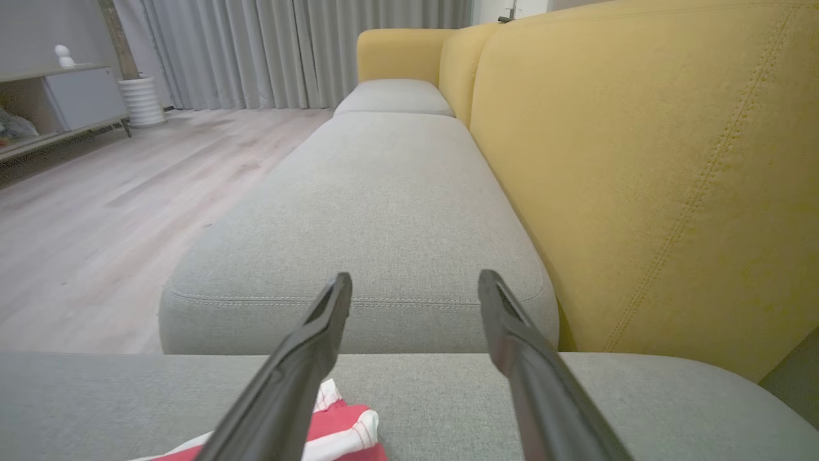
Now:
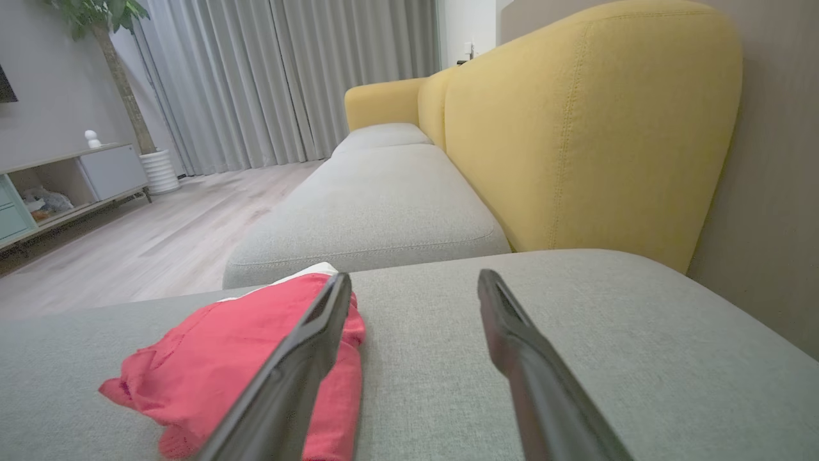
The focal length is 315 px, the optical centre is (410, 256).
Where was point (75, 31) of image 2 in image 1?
out of view
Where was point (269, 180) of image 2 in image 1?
[264, 127]
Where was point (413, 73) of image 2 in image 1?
[439, 21]
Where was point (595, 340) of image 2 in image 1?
out of view
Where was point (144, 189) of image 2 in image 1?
[124, 121]
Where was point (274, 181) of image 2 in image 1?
[269, 129]
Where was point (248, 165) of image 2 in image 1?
[243, 104]
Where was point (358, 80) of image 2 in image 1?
[375, 21]
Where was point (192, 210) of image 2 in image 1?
[172, 153]
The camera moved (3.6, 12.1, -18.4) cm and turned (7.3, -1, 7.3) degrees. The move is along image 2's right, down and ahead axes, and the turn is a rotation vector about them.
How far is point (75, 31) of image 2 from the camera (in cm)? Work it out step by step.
Match in image 1: out of view, so can't triangulate
Depth by eye ≈ 223.5 cm
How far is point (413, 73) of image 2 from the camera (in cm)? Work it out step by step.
Match in image 1: (439, 21)
Lens distortion: small
Corrected for the turn = (439, 21) rotated by (-7.3, 1, -7.3) degrees = (417, 76)
Shift in x = 417 - 413 = 4 px, too small to triangulate
Depth by eye ≈ 317.4 cm
